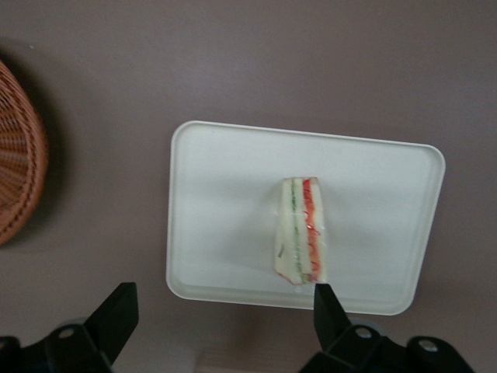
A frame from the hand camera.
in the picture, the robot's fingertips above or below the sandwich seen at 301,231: below
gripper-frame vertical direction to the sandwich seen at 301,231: down
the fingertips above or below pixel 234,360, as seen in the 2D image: above
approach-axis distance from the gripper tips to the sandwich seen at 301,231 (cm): 21.6
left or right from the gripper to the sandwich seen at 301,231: right
